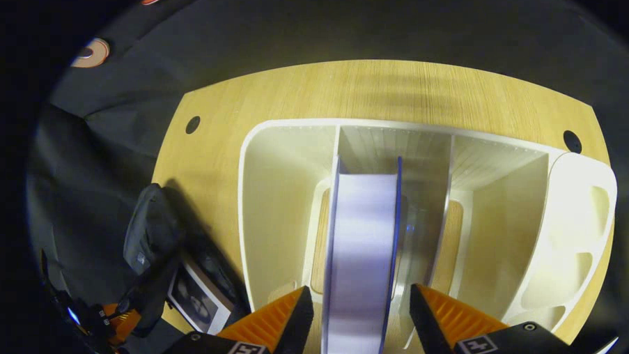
The distance separating the surface at [327, 179] and the surface at [208, 312] is roughly 36 cm.
The distance separating the surface at [517, 79] and the surface at [329, 54] is roughly 39 cm.
The distance separating the surface at [234, 264] and the surface at [356, 76] is roughly 46 cm.
Looking through the camera, the surface at [327, 179] is about 33 cm away.
Seen from the camera, the surface at [356, 76] lies at a depth of 39 cm.
From where the picture was taken, the surface at [166, 159] is about 55 cm away.
